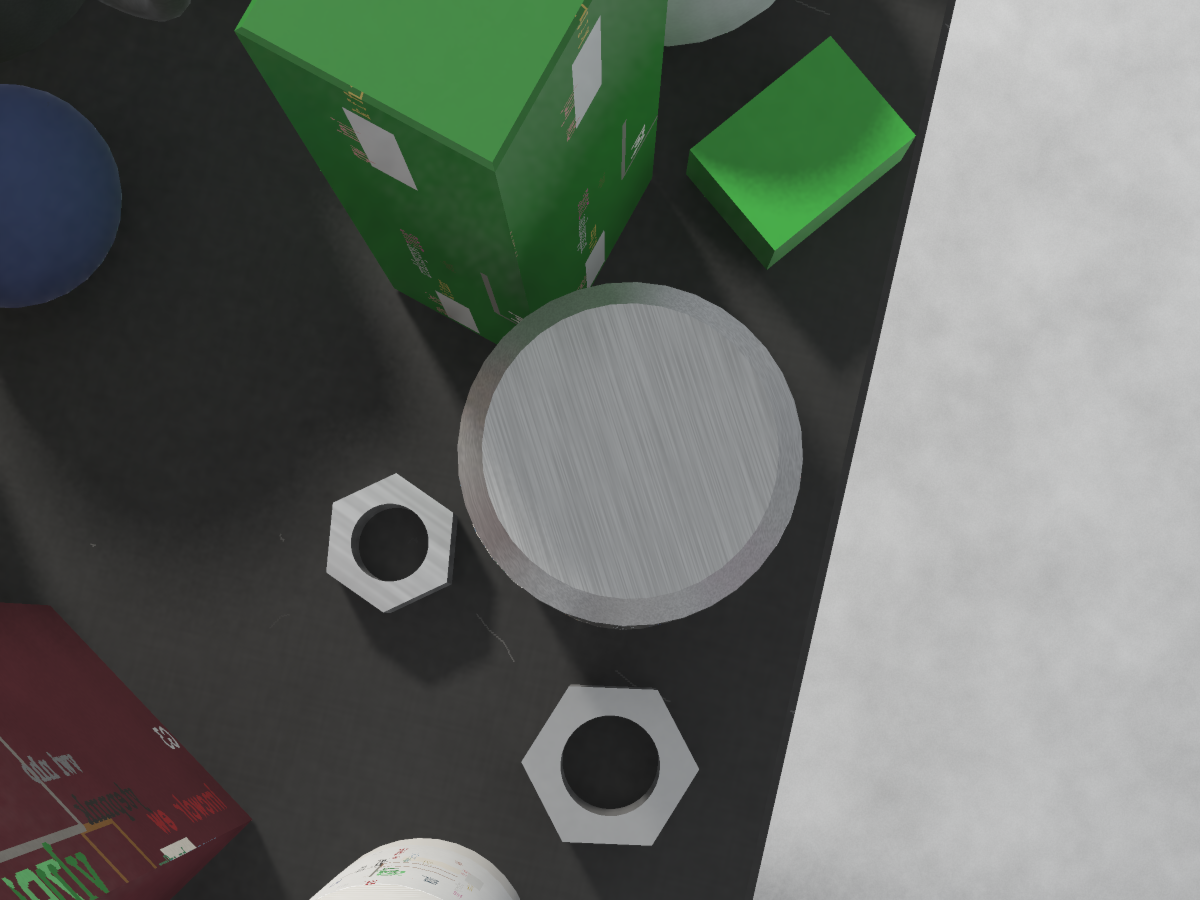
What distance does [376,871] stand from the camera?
1.200ft

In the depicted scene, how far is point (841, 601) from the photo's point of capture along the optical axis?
104.9cm

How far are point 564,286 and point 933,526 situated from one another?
0.695m

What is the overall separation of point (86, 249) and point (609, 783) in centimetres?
15.8

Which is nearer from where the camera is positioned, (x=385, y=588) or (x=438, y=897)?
(x=438, y=897)

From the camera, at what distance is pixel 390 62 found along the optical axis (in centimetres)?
25.0

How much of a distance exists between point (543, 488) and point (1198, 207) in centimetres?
85.0

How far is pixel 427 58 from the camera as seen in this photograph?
25.0cm

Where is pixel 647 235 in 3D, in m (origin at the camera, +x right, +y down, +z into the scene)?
(0.011, -0.048, 0.438)

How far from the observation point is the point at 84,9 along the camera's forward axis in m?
0.443

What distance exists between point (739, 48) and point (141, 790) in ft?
0.677

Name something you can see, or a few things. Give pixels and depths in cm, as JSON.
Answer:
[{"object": "block", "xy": [798, 152], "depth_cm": 41.7}, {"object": "nut", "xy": [351, 529], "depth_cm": 41.8}]

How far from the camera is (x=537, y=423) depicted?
29.9 cm

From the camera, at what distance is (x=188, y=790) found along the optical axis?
1.307 ft

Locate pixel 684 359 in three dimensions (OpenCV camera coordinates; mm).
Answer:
(13, -14, 300)

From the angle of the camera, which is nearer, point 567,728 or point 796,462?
point 796,462

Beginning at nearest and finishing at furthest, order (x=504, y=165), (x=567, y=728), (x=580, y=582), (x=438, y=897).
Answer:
(x=504, y=165) < (x=580, y=582) < (x=438, y=897) < (x=567, y=728)

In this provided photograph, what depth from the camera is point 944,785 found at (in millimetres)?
1039
